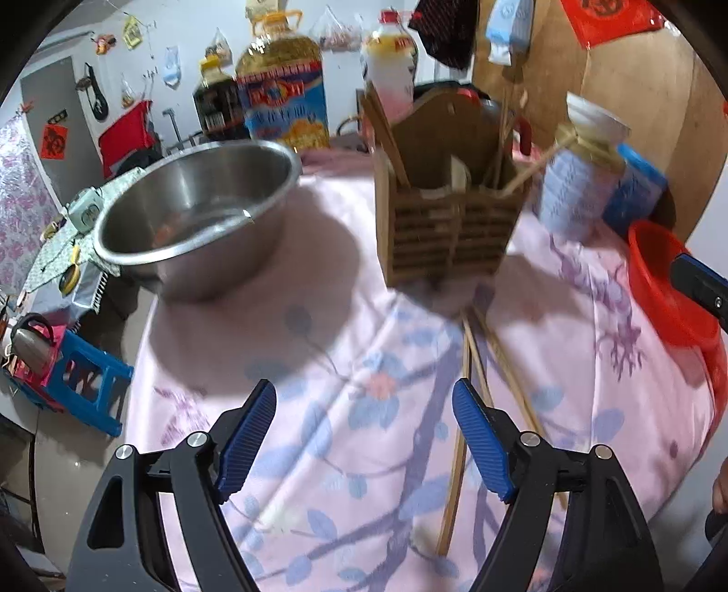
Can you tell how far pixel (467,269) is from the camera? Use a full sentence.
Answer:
Pixel (467,269) has a depth from the camera of 30.4 cm.
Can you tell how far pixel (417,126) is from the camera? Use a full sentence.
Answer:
Pixel (417,126) has a depth from the camera of 21.6 cm.
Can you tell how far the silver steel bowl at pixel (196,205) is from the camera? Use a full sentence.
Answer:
The silver steel bowl at pixel (196,205) has a depth from the camera of 35.9 cm.
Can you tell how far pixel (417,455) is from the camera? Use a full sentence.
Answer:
Pixel (417,455) has a depth from the camera of 20.5 cm.
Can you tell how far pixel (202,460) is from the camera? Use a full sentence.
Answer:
Pixel (202,460) has a depth from the camera of 6.4 cm.
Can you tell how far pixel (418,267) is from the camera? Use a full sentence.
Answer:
Pixel (418,267) has a depth from the camera of 28.8 cm.
